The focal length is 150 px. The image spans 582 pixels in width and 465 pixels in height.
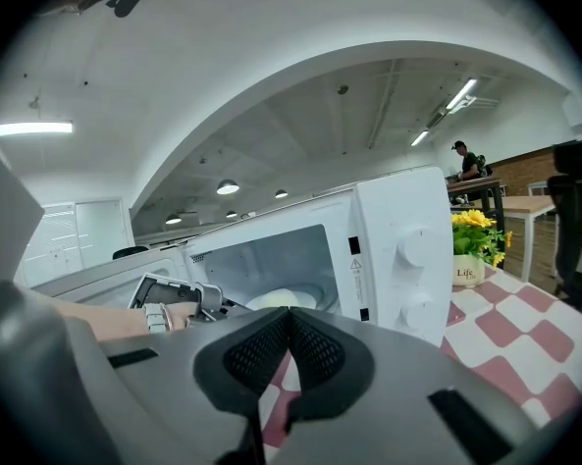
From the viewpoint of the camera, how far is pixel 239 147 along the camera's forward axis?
313.7 cm

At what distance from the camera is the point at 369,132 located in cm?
354.6

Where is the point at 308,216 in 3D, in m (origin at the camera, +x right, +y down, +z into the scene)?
(0.022, -0.020, 0.185)

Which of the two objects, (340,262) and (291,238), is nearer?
(340,262)

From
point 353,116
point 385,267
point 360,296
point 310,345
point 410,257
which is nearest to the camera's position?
point 310,345

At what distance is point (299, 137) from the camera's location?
11.206 ft

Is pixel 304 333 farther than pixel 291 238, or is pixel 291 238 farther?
pixel 291 238

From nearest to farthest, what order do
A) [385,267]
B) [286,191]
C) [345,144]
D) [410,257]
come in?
[410,257]
[385,267]
[345,144]
[286,191]

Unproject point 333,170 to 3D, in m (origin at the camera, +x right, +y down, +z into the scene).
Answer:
(1.505, -2.243, 4.996)

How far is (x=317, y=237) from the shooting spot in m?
0.438

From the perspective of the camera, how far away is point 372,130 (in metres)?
3.466

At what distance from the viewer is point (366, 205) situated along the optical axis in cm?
13.6

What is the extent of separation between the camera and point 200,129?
1206 mm

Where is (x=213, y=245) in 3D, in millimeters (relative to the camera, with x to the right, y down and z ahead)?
(-136, 23, 243)

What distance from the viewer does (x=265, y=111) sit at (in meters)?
2.274

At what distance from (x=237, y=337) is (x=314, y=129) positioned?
4098mm

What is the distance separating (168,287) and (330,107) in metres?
3.688

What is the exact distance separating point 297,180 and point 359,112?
3.116 m

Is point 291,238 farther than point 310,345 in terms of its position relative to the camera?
Yes

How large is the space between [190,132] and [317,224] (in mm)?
1811

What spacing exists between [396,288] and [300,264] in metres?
0.347

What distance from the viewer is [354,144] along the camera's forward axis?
4.128 metres

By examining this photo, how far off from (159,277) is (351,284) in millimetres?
244
